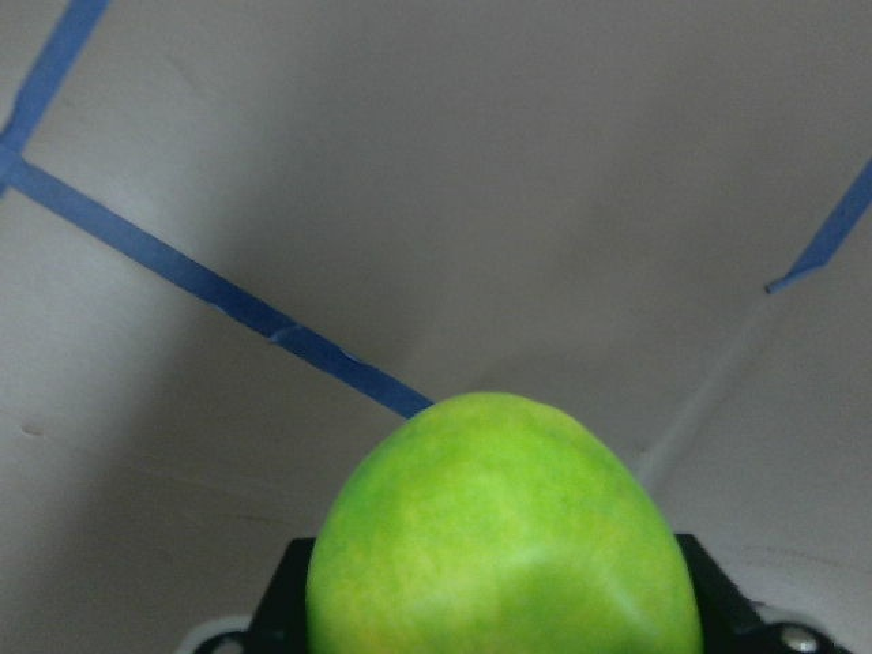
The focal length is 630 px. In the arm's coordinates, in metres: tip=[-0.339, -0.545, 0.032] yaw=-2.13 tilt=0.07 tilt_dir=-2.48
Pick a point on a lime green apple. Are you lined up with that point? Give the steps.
Lime green apple: pixel (492, 530)
Spot straight below the gripper: (488, 556)
Error right in the image ≈ -0.001 m
Error up in the image ≈ 0.016 m
Image right, in the arm's axes = (cos(yaw), sin(yaw)) = (cos(-2.13), sin(-2.13)) = (-0.531, -0.848)
Image up, in the arm's axes = (-sin(yaw), cos(yaw)) = (0.848, -0.531)
Move = error right × image right + error up × image up = -0.001 × (-0.531, -0.848) + 0.016 × (0.848, -0.531) = (0.014, -0.008) m
New position = tip + move = (-0.339, -0.545) + (0.014, -0.008) = (-0.325, -0.553) m
Distance to move = √(0.014² + (-0.008)²) = 0.016 m
Lined up (within 0.02 m)? 0.016 < 0.02, so yes
